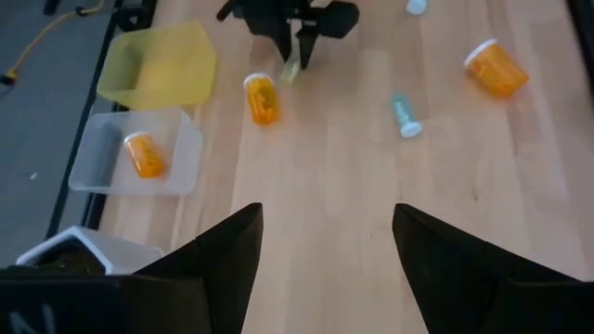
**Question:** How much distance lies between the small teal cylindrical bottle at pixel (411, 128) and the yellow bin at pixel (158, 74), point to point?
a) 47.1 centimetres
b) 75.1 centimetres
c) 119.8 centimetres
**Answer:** a

